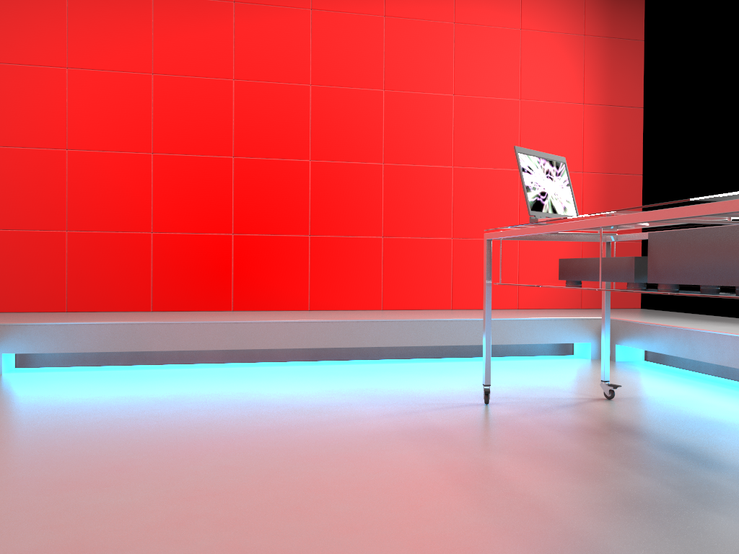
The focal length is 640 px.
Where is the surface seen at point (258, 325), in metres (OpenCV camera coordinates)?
(-0.59, 0.26, 3.40)

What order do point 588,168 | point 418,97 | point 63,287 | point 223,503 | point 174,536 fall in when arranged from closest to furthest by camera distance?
point 174,536 < point 223,503 < point 63,287 < point 418,97 < point 588,168

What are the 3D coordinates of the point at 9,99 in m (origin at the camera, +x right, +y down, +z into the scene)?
(-2.17, -1.07, 3.86)

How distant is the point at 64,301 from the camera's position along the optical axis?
12.9 feet

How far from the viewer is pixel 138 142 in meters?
4.02

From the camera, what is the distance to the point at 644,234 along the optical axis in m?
2.39

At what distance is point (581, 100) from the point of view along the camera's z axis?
15.3ft

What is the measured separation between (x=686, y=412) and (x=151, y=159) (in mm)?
3291

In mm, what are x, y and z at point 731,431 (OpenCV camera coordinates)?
(1204, 513, 2130)

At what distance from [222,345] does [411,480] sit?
6.48 feet

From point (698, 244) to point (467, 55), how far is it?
3.23m

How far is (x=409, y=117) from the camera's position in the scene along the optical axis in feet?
14.4

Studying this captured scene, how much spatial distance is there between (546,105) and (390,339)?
2.23 metres

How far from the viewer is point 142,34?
13.2 feet

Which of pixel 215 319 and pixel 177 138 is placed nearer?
pixel 215 319

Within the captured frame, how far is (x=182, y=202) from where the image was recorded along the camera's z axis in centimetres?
408

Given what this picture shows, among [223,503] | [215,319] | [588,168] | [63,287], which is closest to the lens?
[223,503]

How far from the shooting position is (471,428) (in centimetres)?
214

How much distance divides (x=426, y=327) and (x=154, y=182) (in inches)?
76.6

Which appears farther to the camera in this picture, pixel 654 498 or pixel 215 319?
pixel 215 319

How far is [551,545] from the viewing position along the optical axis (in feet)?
4.04

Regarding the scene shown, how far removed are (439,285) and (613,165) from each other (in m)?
1.61
